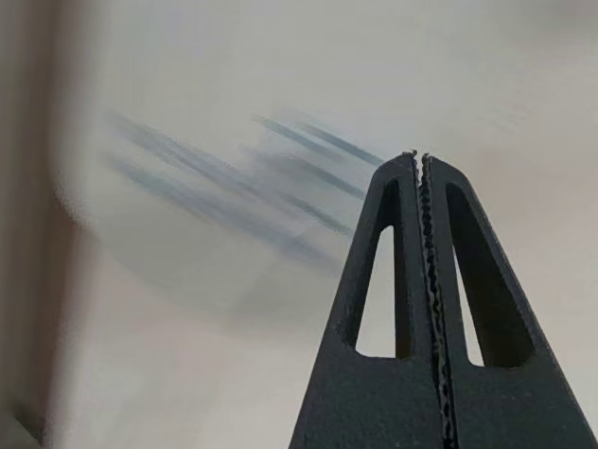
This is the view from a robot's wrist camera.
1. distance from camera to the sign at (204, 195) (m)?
approx. 0.261 metres
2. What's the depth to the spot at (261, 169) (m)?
approx. 0.237 metres
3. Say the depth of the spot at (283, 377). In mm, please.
approx. 268 millimetres
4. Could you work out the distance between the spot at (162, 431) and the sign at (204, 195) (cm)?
approx. 13.8 centimetres
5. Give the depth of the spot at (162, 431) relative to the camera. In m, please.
approx. 0.324 metres
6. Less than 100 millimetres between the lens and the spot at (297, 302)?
no
